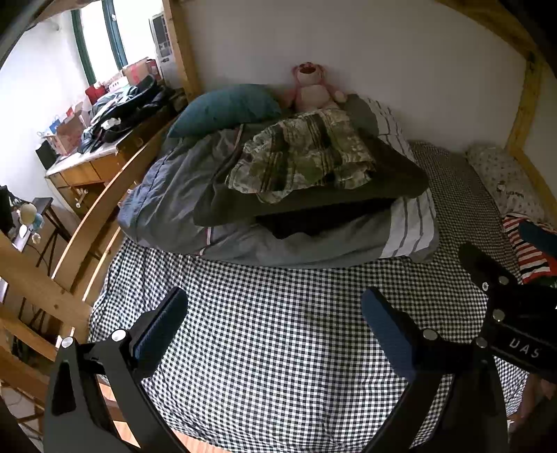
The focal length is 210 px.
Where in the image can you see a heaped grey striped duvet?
(174, 195)

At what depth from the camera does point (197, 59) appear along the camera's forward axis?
1272mm

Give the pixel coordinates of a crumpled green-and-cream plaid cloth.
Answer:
[303,153]

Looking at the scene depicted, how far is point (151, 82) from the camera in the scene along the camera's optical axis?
126.2cm

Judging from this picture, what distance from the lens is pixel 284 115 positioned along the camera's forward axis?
1224mm

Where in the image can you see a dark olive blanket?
(393, 174)

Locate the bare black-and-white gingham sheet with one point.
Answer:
(279, 331)

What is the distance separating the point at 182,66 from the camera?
122.7 centimetres

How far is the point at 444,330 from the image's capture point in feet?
1.426

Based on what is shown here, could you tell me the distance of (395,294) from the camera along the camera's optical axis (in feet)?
1.756

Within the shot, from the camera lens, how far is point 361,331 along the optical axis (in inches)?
19.33

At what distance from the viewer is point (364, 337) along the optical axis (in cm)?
47.8

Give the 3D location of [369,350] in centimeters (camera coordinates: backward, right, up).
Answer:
(-45.5, 24.4, -30.1)
